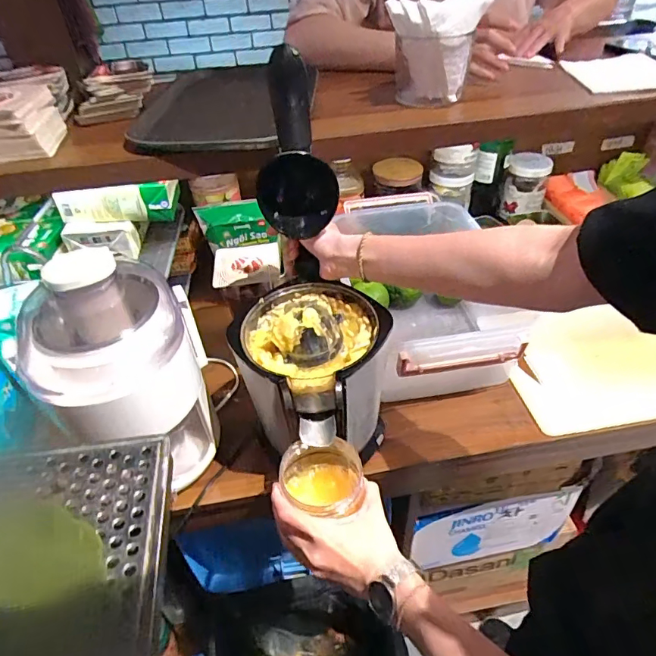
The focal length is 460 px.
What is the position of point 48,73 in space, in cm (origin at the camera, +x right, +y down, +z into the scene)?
(-41.8, -38.1, 68.6)

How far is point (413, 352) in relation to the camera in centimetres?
58.9

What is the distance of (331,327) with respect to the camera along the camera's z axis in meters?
0.50

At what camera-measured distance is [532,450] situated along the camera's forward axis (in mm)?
646

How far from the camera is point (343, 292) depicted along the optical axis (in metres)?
0.56

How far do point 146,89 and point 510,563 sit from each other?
1147mm

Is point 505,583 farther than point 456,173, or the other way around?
point 505,583

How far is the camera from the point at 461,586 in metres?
1.05

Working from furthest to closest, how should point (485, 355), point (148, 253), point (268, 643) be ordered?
1. point (268, 643)
2. point (148, 253)
3. point (485, 355)

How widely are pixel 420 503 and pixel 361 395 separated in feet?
1.14

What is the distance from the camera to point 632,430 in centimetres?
65.0

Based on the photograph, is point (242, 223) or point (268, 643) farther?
point (268, 643)

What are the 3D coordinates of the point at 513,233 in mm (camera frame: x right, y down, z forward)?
(160, -81, 395)

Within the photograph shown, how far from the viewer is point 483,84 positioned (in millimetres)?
700

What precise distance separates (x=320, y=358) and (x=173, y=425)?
194 mm

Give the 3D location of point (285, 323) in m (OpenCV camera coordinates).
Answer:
(-0.045, -0.005, 0.489)

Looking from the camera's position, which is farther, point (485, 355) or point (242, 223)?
point (242, 223)

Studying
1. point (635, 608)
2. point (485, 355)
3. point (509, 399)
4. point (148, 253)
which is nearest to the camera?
point (635, 608)

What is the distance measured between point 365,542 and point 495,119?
0.57 m

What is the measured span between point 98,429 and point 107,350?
0.285 feet

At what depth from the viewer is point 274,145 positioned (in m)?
0.59

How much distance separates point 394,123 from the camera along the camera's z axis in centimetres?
63.7

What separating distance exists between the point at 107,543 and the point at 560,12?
1.07m
